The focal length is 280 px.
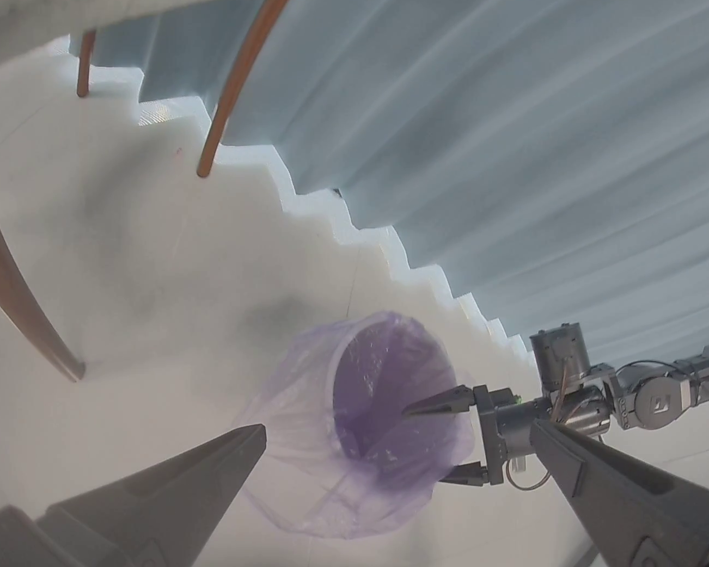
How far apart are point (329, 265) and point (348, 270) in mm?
57

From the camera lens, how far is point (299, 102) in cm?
54.6

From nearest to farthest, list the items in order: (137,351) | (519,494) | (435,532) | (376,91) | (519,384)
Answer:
1. (137,351)
2. (376,91)
3. (435,532)
4. (519,494)
5. (519,384)

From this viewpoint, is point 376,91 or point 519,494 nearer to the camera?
point 376,91

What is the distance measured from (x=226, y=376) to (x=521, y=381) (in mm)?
1156

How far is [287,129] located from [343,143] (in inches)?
7.30

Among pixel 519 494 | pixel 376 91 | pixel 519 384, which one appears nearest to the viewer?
pixel 376 91

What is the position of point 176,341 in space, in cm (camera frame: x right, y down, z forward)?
(-28.2, 9.0, 40.8)

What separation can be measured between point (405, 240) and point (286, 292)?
39.0cm

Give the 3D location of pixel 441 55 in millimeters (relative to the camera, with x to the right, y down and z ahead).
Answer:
(125, -358, 354)

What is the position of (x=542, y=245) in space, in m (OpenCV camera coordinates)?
(0.506, -0.108, 0.664)

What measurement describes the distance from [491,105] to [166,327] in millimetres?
660

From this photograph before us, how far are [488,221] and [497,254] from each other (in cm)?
18.9

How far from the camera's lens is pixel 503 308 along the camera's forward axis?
91.3cm

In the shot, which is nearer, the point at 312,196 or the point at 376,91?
the point at 376,91

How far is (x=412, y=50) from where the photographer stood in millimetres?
374

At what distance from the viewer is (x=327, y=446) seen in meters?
0.251

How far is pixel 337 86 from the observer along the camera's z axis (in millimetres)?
494

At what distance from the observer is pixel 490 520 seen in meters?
0.630

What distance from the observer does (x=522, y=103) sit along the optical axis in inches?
14.87

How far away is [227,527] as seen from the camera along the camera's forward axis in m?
0.326

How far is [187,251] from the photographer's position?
0.472m
